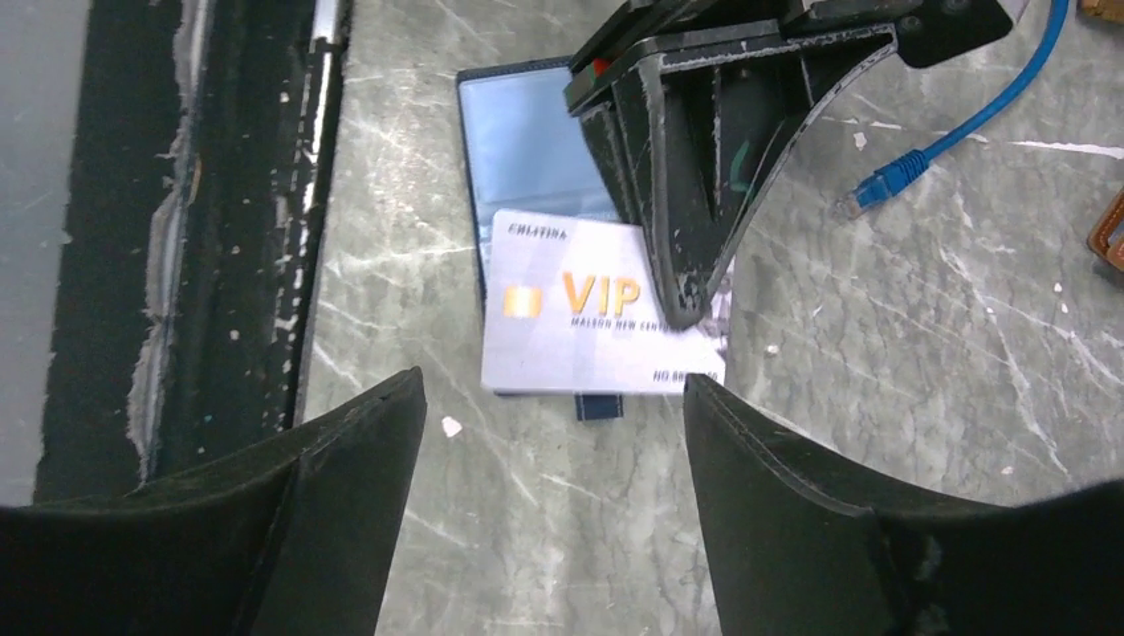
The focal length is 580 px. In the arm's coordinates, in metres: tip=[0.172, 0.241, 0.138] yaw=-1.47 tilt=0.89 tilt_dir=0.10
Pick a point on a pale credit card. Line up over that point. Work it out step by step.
Pale credit card: pixel (579, 338)
Where the gripper would land: (554, 377)
Error right in the image ≈ 0.008 m
Error up in the image ≈ 0.012 m
Image right, in the arm's axes = (cos(yaw), sin(yaw)) = (cos(-1.47), sin(-1.47)) = (0.101, -0.995)
Image up, in the arm's axes = (-sin(yaw), cos(yaw)) = (0.995, 0.101)
Move = error right × image right + error up × image up = 0.008 × (0.101, -0.995) + 0.012 × (0.995, 0.101) = (0.013, -0.007) m
New position = tip + move = (0.172, 0.241) + (0.013, -0.007) = (0.185, 0.234) m
Distance to move = √(0.013² + (-0.007)²) = 0.015 m
Lined up to begin with (within 0.02 m)? 0.015 < 0.02, so yes
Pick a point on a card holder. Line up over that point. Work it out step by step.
Card holder: pixel (528, 162)
Where the gripper would land: (554, 377)
Error right in the image ≈ -0.015 m
Error up in the image ≈ 0.091 m
Image right, in the arm's axes = (cos(yaw), sin(yaw)) = (cos(-1.47), sin(-1.47)) = (0.101, -0.995)
Image up, in the arm's axes = (-sin(yaw), cos(yaw)) = (0.995, 0.101)
Move = error right × image right + error up × image up = -0.015 × (0.101, -0.995) + 0.091 × (0.995, 0.101) = (0.089, 0.024) m
New position = tip + move = (0.172, 0.241) + (0.089, 0.024) = (0.261, 0.265) m
Distance to move = √(0.089² + 0.024²) = 0.092 m
Lined up to begin with (within 0.02 m)? 0.092 ≥ 0.02, so no
